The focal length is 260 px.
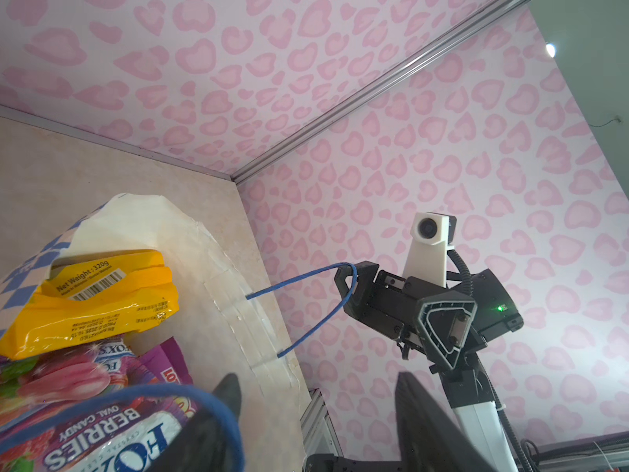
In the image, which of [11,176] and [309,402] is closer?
[11,176]

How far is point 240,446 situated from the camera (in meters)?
0.09

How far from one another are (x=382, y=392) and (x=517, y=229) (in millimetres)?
583

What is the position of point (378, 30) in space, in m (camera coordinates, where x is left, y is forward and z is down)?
(-0.149, 0.606, -0.445)

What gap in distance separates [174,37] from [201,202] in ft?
1.19

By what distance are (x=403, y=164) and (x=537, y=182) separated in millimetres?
333

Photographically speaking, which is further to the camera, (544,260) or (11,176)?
(544,260)

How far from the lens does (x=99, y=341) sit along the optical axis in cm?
23.5

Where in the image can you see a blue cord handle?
(216,408)

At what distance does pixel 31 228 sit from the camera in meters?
0.37

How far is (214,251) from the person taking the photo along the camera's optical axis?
0.30 metres

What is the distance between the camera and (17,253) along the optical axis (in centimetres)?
34.9

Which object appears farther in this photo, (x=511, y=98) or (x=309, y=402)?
(x=309, y=402)

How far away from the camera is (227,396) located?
3.23 inches

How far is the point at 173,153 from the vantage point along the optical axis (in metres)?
0.69

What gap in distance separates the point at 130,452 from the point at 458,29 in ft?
3.22

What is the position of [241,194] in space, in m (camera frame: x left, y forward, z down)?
(0.265, 0.961, -0.140)

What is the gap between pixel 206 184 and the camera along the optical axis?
2.500 feet
